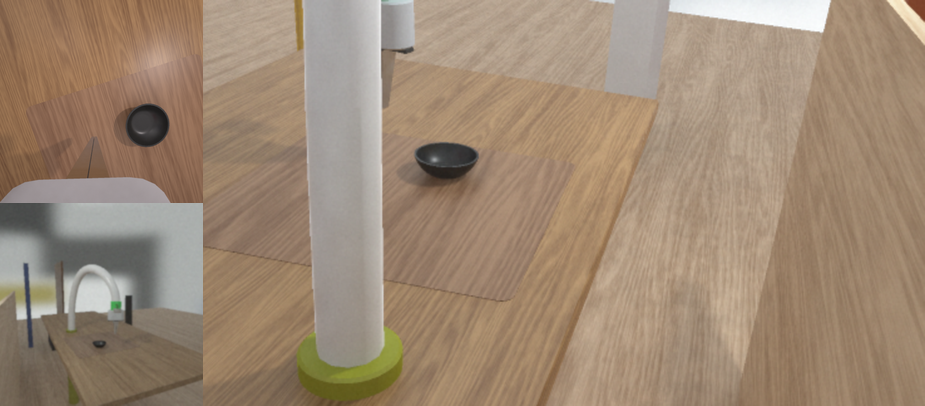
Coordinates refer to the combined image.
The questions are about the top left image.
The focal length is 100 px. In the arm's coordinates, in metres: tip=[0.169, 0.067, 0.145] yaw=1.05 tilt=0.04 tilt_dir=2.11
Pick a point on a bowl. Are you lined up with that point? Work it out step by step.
Bowl: pixel (147, 125)
Spot straight below the gripper: (95, 125)
Gap right in the image ≈ 0.116 m
Gap up in the image ≈ -0.003 m
Image right, in the arm's axes = (cos(yaw), sin(yaw)) = (cos(1.05), sin(1.05)) = (0.498, 0.867)
Image up, in the arm's axes = (-sin(yaw), cos(yaw)) = (-0.867, 0.498)
Move = gap right × image right + gap up × image up = 0.116 × (0.498, 0.867) + (-0.003) × (-0.867, 0.498) = (0.060, 0.099) m
Goal = tip + move = (0.169, 0.067) + (0.060, 0.099) = (0.229, 0.166) m
Distance to move = √(0.060² + 0.099²) = 0.116 m
Lined up (within 0.02 m)? 0.116 ≥ 0.02, so no
